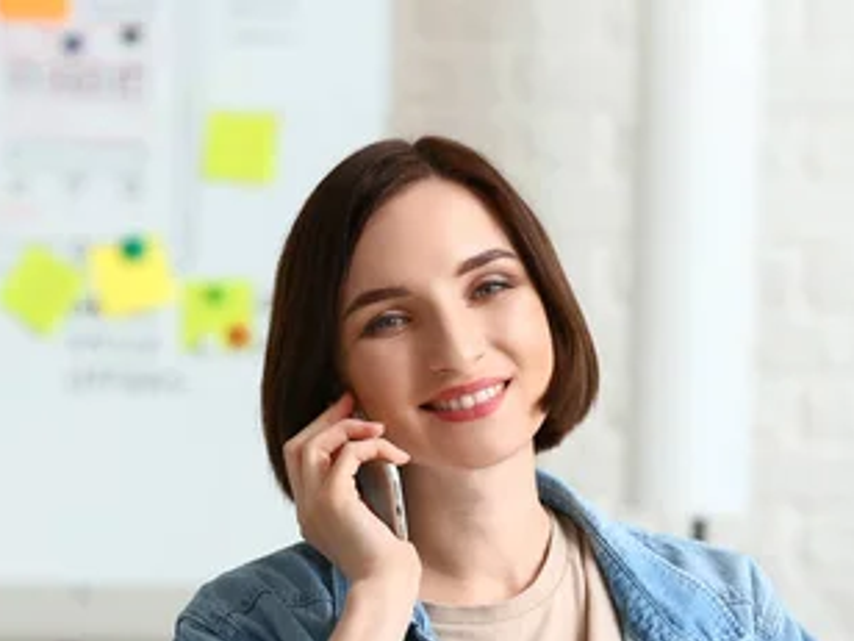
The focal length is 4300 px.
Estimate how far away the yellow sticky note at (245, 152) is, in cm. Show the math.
Opposite edges: (201, 148), (278, 148)
Actual size ≈ 8.4 cm
Apparent size = 278 − 201 = 77 px
Distance from the camera = focal length × actual size / apparent size = 4300 × 8.4 / 77 = 469.1 cm
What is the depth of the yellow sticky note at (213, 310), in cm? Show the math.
Opposite edges: (180, 314), (254, 314)
Actual size ≈ 8.1 cm
Apparent size = 254 − 180 = 74 px
Distance from the camera = focal length × actual size / apparent size = 4300 × 8.1 / 74 = 470.7 cm
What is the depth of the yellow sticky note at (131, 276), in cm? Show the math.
Opposite edges: (89, 286), (170, 266)
Actual size ≈ 9.1 cm
Apparent size = √((170 − 89)² + (286 − 266)²) = 83 px
Distance from the camera = focal length × actual size / apparent size = 4300 × 9.1 / 83 = 471.4 cm
